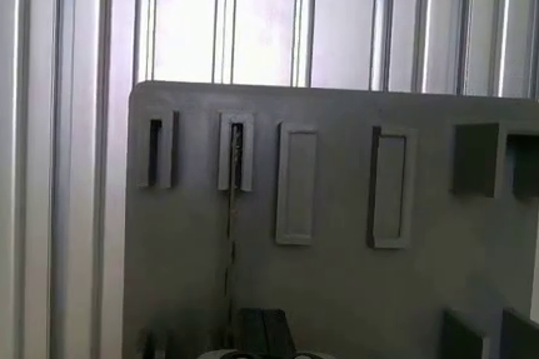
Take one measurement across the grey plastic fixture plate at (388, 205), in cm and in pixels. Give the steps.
Physical size ≈ 20.7 cm
Edge pixels: (126, 219), (533, 255)
Size in the image = sqrt((533 - 126)^2 + (255 - 219)^2) = 409 px
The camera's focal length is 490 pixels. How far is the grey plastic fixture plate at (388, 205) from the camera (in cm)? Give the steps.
Depth = focal length * physical size / size in the image = 490 * 20.7 / 409 = 24.8 cm
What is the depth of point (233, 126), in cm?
21.9
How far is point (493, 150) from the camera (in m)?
0.209
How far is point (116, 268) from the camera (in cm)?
24.9
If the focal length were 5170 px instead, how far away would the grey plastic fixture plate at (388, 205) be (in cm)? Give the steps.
Depth = focal length * physical size / size in the image = 5170 * 20.7 / 409 = 261.7 cm
